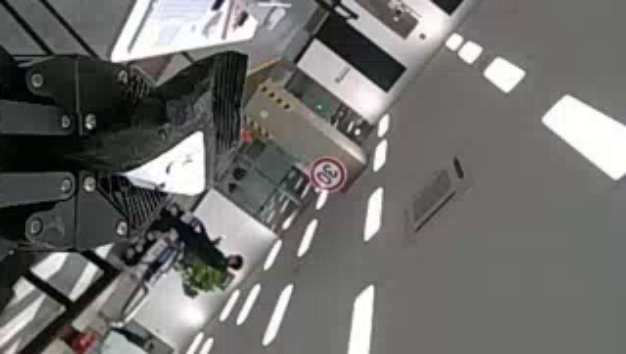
> Say the depth of the spot at pixel column 388, row 192.
A) 42.1 feet
B) 19.4 feet
B
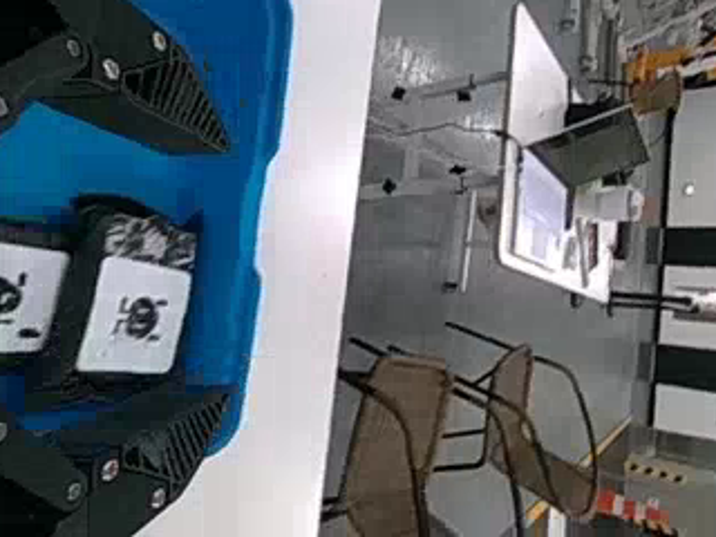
> Say the depth of the spot at pixel column 488, row 475.
A) 9.6 feet
B) 19.9 feet
A
